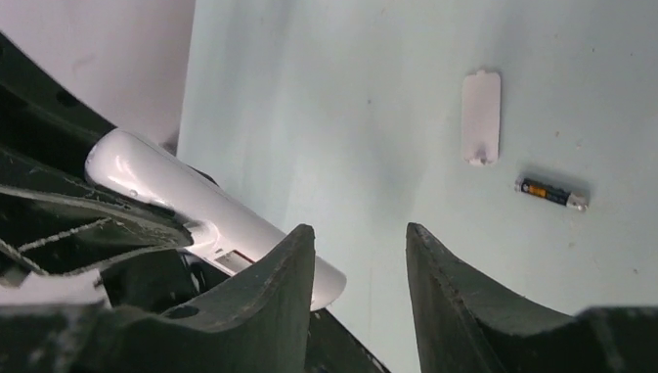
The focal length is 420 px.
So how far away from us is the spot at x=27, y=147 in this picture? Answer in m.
Looks like 0.21 m.

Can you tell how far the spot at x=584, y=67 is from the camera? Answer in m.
Maybe 0.23 m.

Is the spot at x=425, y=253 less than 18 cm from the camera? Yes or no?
Yes.

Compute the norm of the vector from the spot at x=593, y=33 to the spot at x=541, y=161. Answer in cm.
Somewhere around 8 cm.

